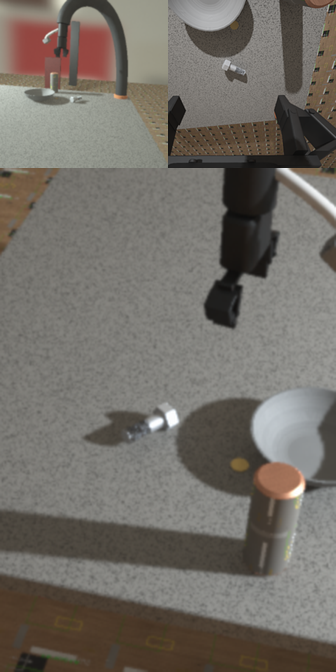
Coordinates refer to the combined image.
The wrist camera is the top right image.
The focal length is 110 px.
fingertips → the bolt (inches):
9.7
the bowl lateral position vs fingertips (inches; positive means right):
-2.7
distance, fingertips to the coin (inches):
9.8
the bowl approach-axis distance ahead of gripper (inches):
9.8
